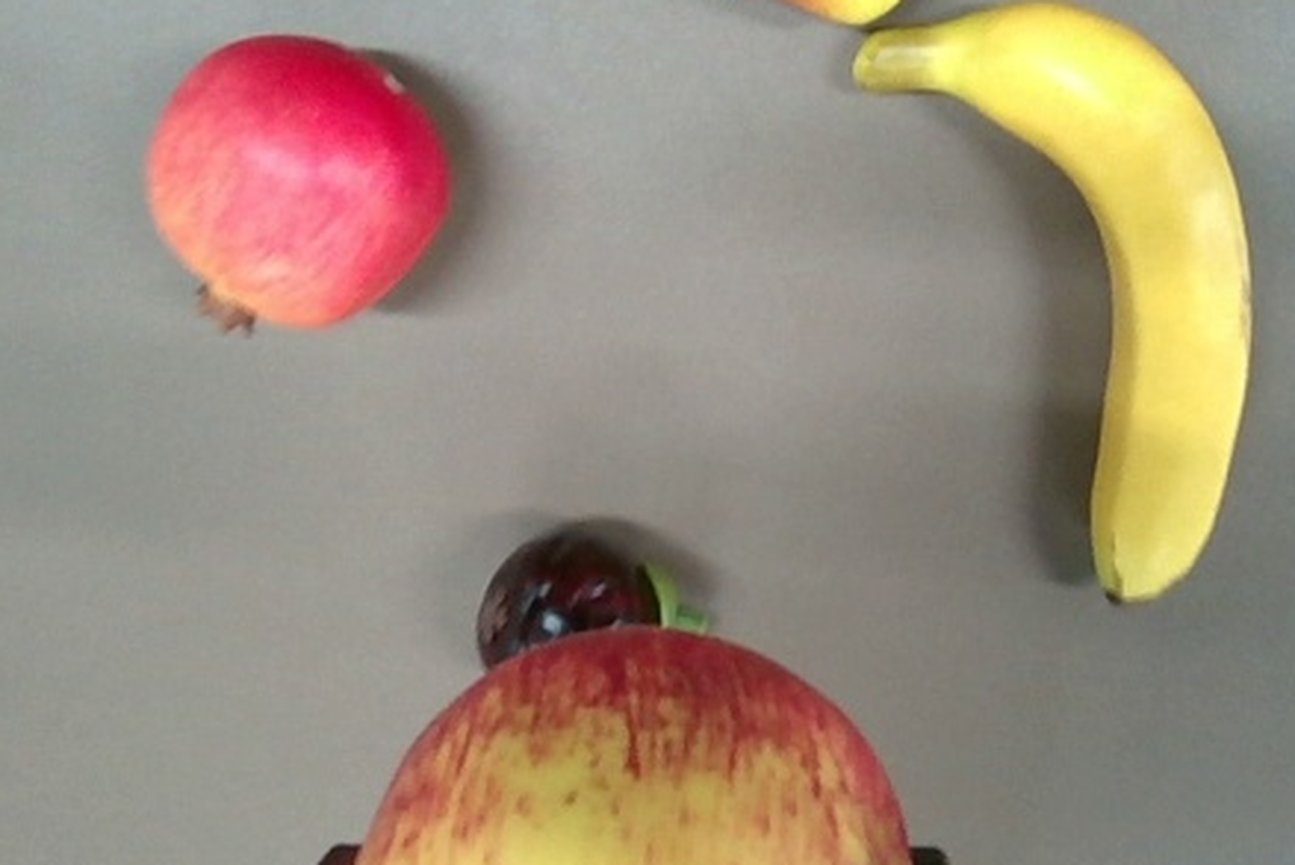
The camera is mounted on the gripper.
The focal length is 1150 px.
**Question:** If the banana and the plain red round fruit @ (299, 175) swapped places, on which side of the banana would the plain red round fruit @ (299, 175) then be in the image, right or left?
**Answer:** Right

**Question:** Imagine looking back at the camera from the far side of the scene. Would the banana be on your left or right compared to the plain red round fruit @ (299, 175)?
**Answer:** Left

